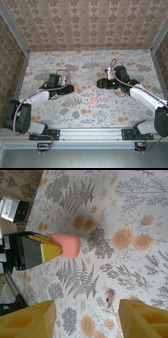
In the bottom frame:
Question: Quick check: fingertips to the case @ (66,245), along the approach axis, how far? Give it in m.
Answer: 0.16 m

Question: how far sideways is the case @ (66,245) from the tool tip
Give it in m.
Answer: left by 0.03 m

